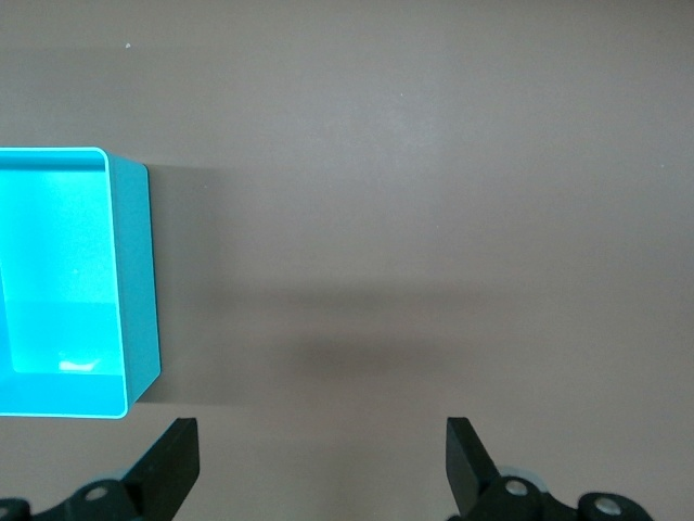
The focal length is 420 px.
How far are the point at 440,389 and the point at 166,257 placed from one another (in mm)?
422

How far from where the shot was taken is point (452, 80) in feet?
1.708

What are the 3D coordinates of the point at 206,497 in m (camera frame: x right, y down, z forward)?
(-0.220, 0.355, 0.636)

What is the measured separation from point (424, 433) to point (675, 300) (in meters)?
0.382

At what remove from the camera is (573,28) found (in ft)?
1.655

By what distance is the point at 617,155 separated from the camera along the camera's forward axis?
527 millimetres

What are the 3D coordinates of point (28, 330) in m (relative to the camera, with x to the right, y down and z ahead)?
(-0.465, 0.094, 0.601)

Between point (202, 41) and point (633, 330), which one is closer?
point (202, 41)

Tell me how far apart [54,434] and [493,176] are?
0.738 meters

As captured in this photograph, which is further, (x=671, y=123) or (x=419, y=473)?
(x=419, y=473)

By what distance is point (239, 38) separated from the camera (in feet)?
1.716

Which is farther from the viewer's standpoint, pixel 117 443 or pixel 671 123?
pixel 117 443

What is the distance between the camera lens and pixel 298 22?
0.517 metres

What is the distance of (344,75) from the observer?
1.722ft

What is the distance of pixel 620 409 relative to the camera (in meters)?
0.583

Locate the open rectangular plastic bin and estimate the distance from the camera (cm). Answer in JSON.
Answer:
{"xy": [132, 283], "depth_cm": 51.8}

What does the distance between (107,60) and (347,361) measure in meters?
0.506

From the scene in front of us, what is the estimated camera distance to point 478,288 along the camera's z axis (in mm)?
563
